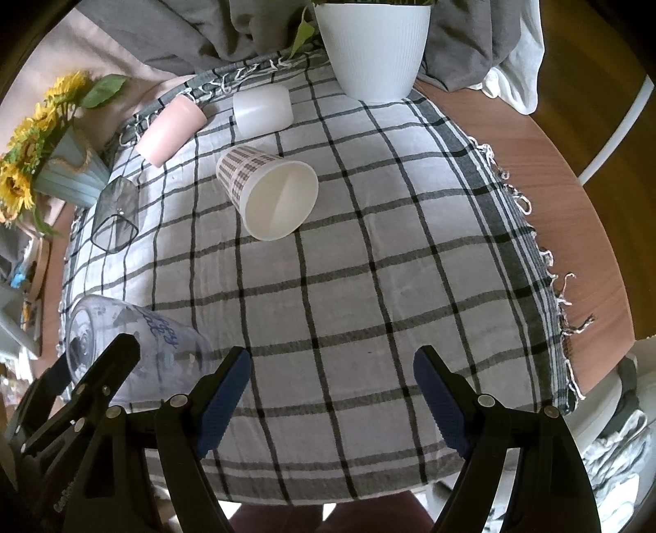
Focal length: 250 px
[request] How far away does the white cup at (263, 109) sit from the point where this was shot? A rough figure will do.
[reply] approximately 23 centimetres
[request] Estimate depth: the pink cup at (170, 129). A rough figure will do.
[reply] approximately 26 centimetres
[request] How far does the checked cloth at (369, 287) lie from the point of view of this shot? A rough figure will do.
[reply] approximately 21 centimetres
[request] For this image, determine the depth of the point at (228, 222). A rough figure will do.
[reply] approximately 24 centimetres
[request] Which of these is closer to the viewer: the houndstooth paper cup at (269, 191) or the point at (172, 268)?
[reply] the houndstooth paper cup at (269, 191)
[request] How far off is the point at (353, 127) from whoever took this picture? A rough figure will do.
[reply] approximately 26 centimetres
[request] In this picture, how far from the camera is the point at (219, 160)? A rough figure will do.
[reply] approximately 21 centimetres
